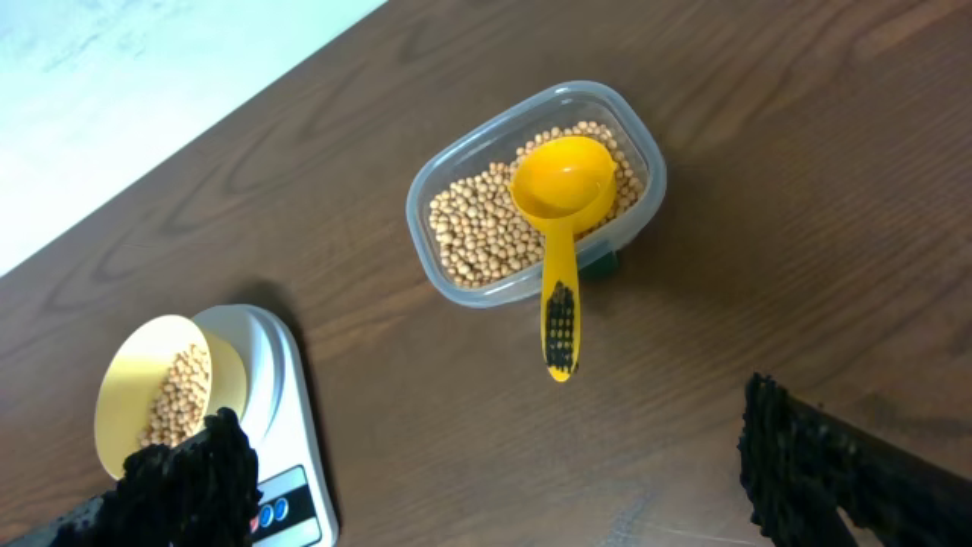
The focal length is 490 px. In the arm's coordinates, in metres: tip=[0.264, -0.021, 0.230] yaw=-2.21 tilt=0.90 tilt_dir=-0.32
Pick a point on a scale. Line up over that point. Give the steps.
Scale: at (289, 398)
Where the gripper would land: (627, 474)
Error right in the picture ~ -0.246 m
Error up in the picture ~ 0.055 m
Picture right, in the arm's axes = (cos(yaw), sin(yaw)) = (cos(-2.21), sin(-2.21)) = (-0.597, -0.803)
Picture up, in the arm's axes = (-sin(yaw), cos(yaw)) = (0.803, -0.597)
Move = error right * picture right + error up * picture up = -0.246 * (-0.597, -0.803) + 0.055 * (0.803, -0.597) = (0.191, 0.165) m
New position = tip + move = (0.264, -0.021) + (0.191, 0.165) = (0.455, 0.144) m
Distance to move = sqrt(0.191**2 + 0.165**2) = 0.252 m
Lined up before the move (within 0.02 m)? 0.252 >= 0.02, so no
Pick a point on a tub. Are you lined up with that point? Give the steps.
Tub: at (638, 152)
Where the gripper would land: (627, 474)
Error right in the picture ~ 0.034 m
Error up in the picture ~ 0.177 m
Picture right, in the arm's axes = (cos(yaw), sin(yaw)) = (cos(-2.21), sin(-2.21)) = (-0.597, -0.803)
Picture up, in the arm's axes = (-sin(yaw), cos(yaw)) = (0.803, -0.597)
Move = error right * picture right + error up * picture up = 0.034 * (-0.597, -0.803) + 0.177 * (0.803, -0.597) = (0.122, -0.133) m
New position = tip + move = (0.264, -0.021) + (0.122, -0.133) = (0.386, -0.154) m
Distance to move = sqrt(0.122**2 + (-0.133)**2) = 0.180 m
Lined up (within 0.02 m)? 0.180 >= 0.02, so no
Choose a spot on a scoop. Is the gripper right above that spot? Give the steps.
Scoop: at (562, 192)
Where the gripper would land: (627, 474)
Error right in the picture ~ -0.016 m
Error up in the picture ~ 0.170 m
Picture right, in the arm's axes = (cos(yaw), sin(yaw)) = (cos(-2.21), sin(-2.21)) = (-0.597, -0.803)
Picture up, in the arm's axes = (-sin(yaw), cos(yaw)) = (0.803, -0.597)
Move = error right * picture right + error up * picture up = -0.016 * (-0.597, -0.803) + 0.170 * (0.803, -0.597) = (0.146, -0.089) m
New position = tip + move = (0.264, -0.021) + (0.146, -0.089) = (0.410, -0.110) m
Distance to move = sqrt(0.146**2 + (-0.089)**2) = 0.171 m
Lined up (within 0.02 m)? 0.171 >= 0.02, so no
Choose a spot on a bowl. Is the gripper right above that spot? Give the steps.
Bowl: at (125, 377)
Where the gripper would land: (627, 474)
Error right in the picture ~ -0.369 m
Error up in the picture ~ 0.069 m
Picture right, in the arm's axes = (cos(yaw), sin(yaw)) = (cos(-2.21), sin(-2.21)) = (-0.597, -0.803)
Picture up, in the arm's axes = (-sin(yaw), cos(yaw)) = (0.803, -0.597)
Move = error right * picture right + error up * picture up = -0.369 * (-0.597, -0.803) + 0.069 * (0.803, -0.597) = (0.276, 0.255) m
New position = tip + move = (0.264, -0.021) + (0.276, 0.255) = (0.540, 0.234) m
Distance to move = sqrt(0.276**2 + 0.255**2) = 0.376 m
Lined up (within 0.02 m)? 0.376 >= 0.02, so no
